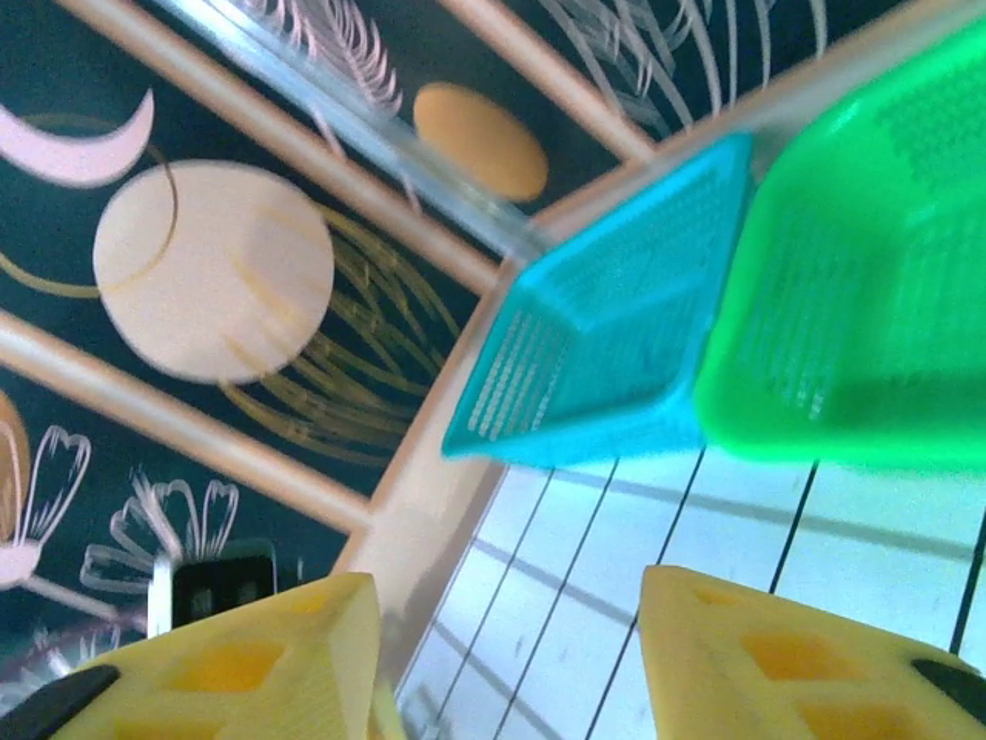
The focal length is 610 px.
Estimate the distance between the fingertips and the green basket located at (848, 347). [cm]
=> My estimate: 38.1 centimeters.
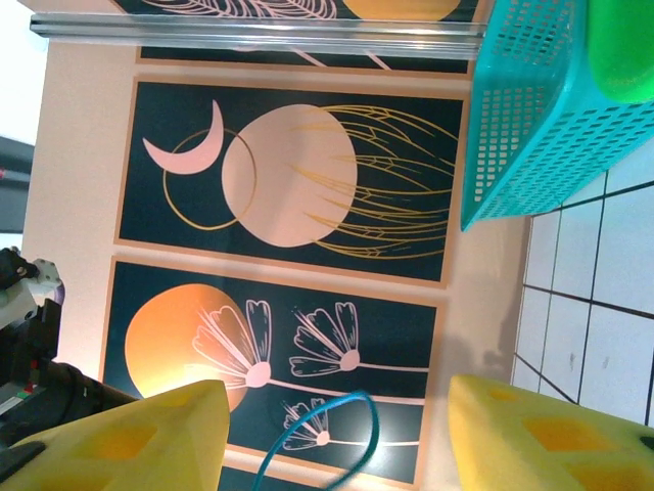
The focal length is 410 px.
Estimate the distance between the fingertips and the teal basket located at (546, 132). [cm]
=> My estimate: 24.2 centimeters.
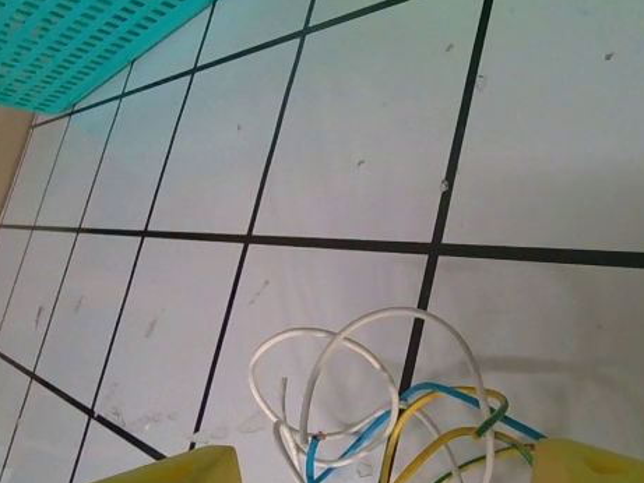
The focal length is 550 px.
Estimate the distance between the fingertips and the teal basket located at (53, 9). [cm]
=> My estimate: 34.2 centimeters.
